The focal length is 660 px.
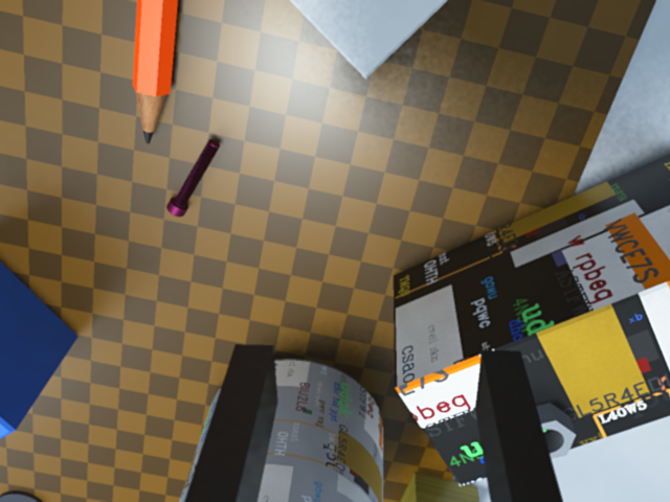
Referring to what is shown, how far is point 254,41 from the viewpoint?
187mm

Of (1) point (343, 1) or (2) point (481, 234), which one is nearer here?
(1) point (343, 1)

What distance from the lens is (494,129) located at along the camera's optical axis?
0.195m

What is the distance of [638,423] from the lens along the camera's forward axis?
172mm

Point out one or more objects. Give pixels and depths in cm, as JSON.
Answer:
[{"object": "bolt", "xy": [193, 180], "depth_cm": 20.5}, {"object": "box", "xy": [599, 311], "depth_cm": 15.6}, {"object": "nut", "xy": [562, 432], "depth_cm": 16.6}]

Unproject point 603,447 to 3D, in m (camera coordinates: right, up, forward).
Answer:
(0.105, -0.077, 0.255)

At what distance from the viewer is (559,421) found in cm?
16.6

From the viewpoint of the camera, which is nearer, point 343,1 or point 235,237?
point 343,1

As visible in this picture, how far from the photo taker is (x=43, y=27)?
0.190 metres

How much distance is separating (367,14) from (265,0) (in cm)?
4.8

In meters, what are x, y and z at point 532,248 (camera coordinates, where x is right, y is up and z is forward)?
(0.058, 0.001, 0.192)

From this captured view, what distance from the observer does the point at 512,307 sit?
17.4 centimetres

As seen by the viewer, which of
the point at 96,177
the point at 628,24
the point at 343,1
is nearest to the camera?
the point at 343,1

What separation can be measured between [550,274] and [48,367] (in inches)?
6.43

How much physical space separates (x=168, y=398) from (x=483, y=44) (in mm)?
171

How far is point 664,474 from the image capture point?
0.261m

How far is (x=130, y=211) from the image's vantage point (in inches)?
8.54

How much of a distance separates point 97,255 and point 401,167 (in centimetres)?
10.6
